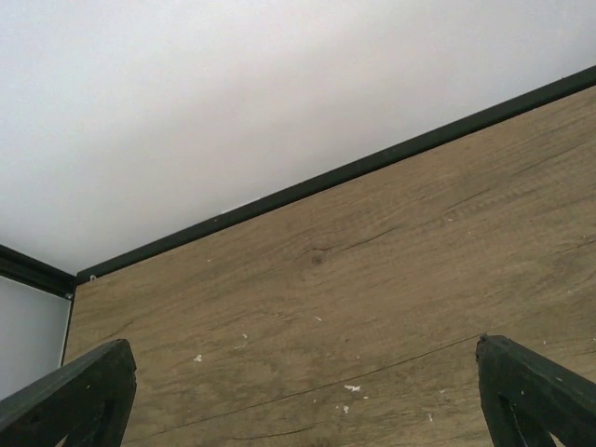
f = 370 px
How far away does pixel (423, 263) sit from the point where this was shot, in cm? Digits only.
38.1

Verify: pixel (182, 115) has smaller depth from the camera than pixel (140, 237).
yes

please estimate depth for pixel (287, 73)
Report lengths in cm. Digits only.
37.2

I want to know how far pixel (125, 312) is from the camera. Report lengths in cm. Digits only.
49.5

How far away from the viewer does pixel (37, 283) sit, in cm? Digits only.
55.0

Give me the range from the camera to pixel (346, 342). Report lengths in cm. Digits only.
37.0

